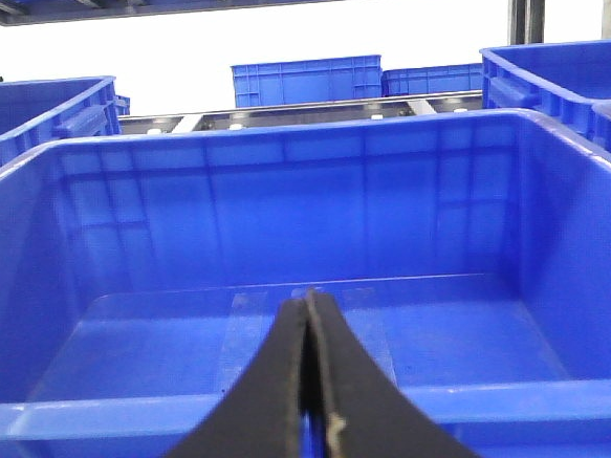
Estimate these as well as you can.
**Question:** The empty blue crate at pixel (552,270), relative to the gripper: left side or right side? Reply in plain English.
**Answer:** Relative to my fingers, the empty blue crate at pixel (552,270) is on my right.

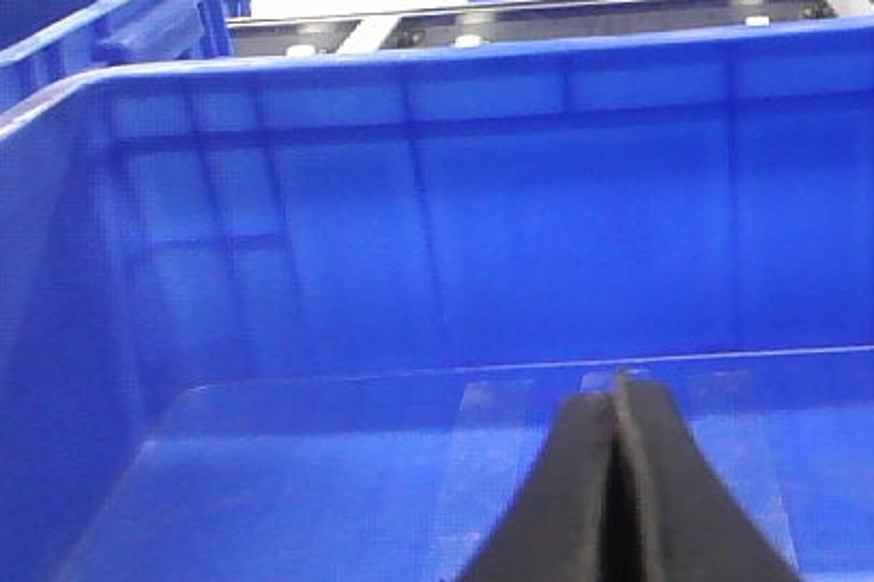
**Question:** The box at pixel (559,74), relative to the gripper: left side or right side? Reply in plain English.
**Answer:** Relative to my fingers, the box at pixel (559,74) is on my left.

